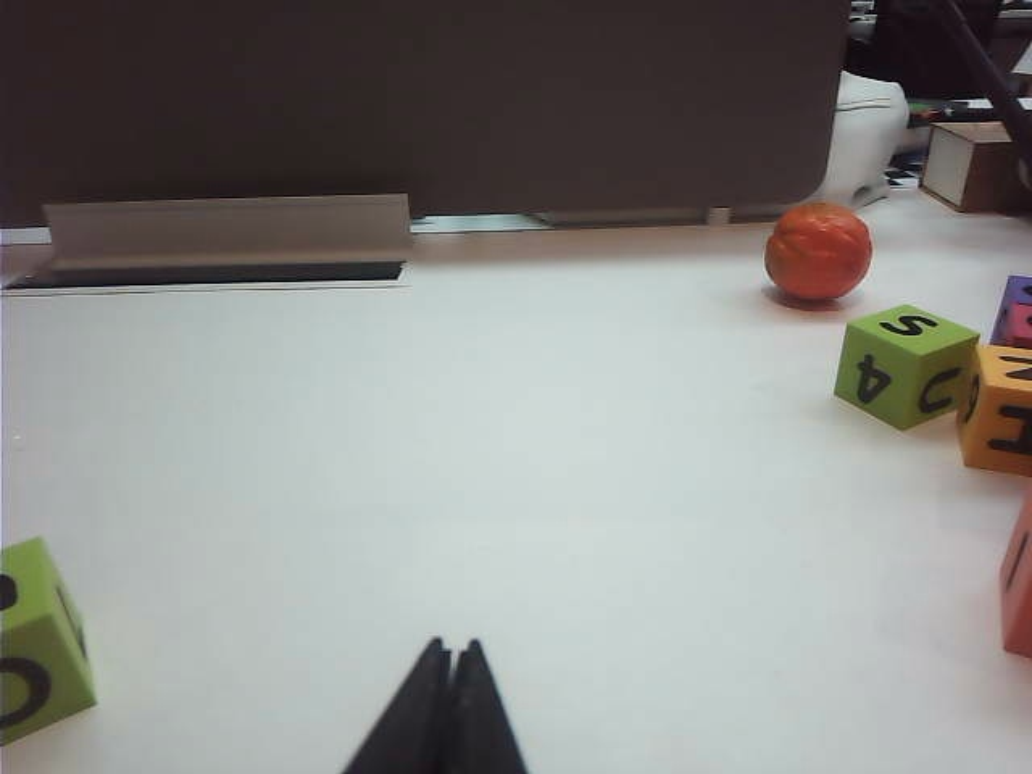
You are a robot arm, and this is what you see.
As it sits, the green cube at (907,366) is 4.8 cm tall.
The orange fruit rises 7.0 cm from the work surface.
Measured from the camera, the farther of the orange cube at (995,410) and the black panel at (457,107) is the black panel.
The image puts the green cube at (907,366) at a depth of 41.2 cm.
